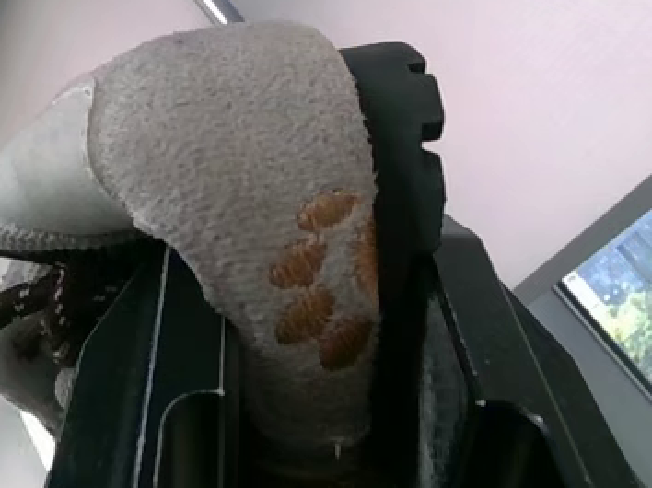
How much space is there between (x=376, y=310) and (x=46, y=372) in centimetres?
5.8

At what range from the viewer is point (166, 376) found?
0.061 m

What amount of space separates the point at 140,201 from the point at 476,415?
35 millimetres

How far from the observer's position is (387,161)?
0.073 metres

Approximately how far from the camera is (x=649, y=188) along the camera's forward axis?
0.904 metres

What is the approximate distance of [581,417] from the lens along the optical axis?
0.066m

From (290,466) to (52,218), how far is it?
3.8 centimetres

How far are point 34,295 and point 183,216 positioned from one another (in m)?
0.040

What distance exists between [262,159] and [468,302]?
0.024m

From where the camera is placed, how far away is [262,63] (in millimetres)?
71

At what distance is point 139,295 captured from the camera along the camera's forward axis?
2.77 inches

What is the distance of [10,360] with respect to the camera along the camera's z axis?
0.104 meters

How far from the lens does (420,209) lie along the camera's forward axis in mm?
74

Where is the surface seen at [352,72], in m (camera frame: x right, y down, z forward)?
(0.003, -0.018, 0.075)

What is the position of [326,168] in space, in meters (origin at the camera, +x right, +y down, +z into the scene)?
(0.000, -0.007, 0.067)

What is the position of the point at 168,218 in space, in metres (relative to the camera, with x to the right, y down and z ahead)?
(-0.014, -0.002, 0.065)

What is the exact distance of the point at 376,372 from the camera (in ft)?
0.247
